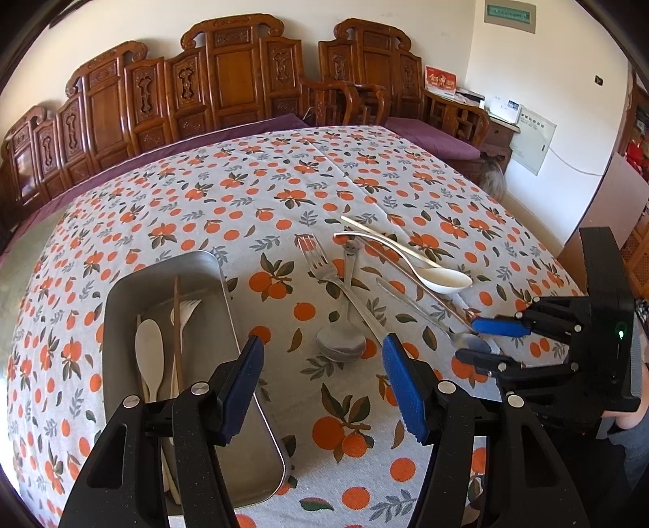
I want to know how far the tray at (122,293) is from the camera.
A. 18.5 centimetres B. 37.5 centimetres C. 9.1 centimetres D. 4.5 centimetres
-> A
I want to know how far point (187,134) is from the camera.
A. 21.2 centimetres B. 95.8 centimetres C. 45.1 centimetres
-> B
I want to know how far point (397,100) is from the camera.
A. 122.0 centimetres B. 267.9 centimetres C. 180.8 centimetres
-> A
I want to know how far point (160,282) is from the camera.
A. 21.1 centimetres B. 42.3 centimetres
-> A
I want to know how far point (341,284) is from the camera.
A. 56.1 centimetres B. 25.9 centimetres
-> B
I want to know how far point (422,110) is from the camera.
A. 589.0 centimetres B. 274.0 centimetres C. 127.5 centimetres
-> C
